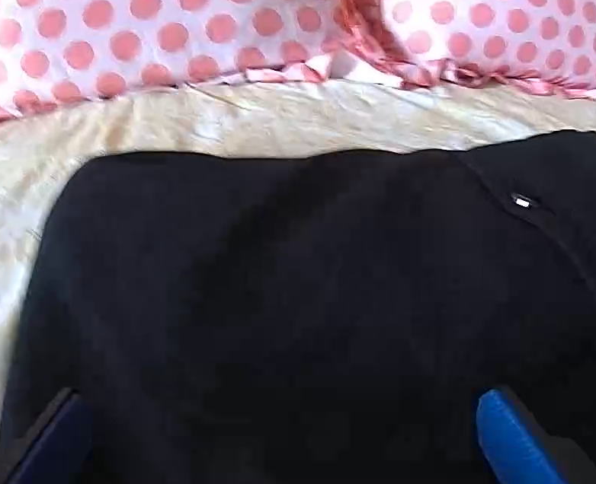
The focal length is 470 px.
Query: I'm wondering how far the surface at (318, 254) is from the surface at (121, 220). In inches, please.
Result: ~3.1 inches.
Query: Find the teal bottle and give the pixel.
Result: I don't see the teal bottle anywhere in the frame.
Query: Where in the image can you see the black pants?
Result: (365, 345)
